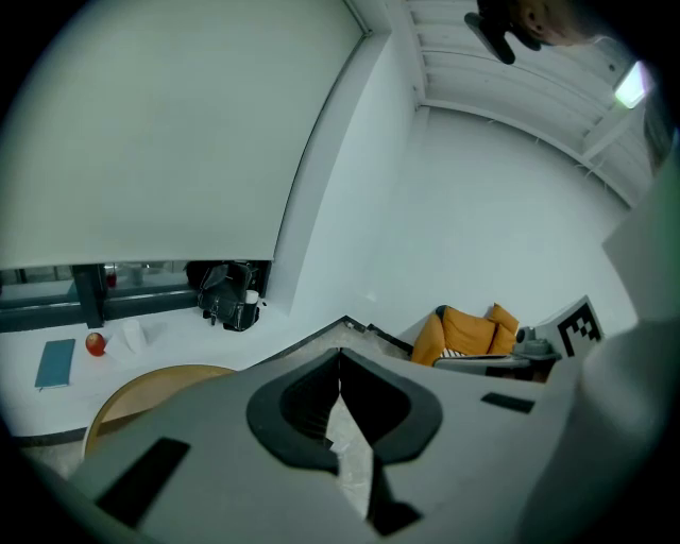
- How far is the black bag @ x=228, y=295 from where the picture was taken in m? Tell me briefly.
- It's 0.63 meters away.
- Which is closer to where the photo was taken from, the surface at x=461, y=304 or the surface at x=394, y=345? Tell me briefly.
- Should be the surface at x=461, y=304.
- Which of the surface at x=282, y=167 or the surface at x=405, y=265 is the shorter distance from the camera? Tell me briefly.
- It's the surface at x=282, y=167.
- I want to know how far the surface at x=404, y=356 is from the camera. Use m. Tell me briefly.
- Looks like 1.53 meters.
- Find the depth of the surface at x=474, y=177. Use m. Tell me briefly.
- 1.17 meters or so.
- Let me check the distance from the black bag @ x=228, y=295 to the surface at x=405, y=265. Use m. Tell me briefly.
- The distance is about 1.48 meters.
